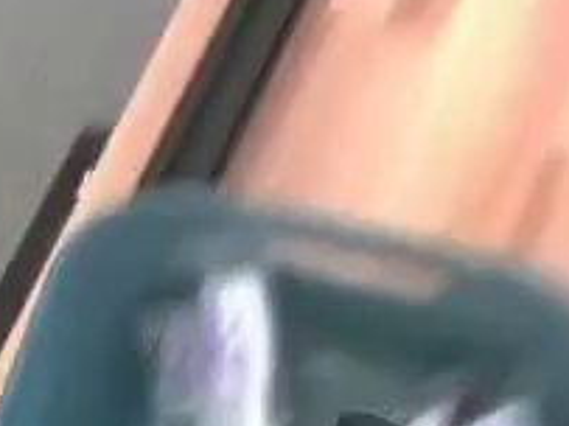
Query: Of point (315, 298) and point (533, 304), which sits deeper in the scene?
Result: Point (315, 298).
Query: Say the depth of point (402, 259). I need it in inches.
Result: 9.2 inches.
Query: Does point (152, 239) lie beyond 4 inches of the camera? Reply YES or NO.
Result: YES.
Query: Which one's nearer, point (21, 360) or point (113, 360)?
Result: Point (21, 360).
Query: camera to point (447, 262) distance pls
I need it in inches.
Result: 9.0 inches.
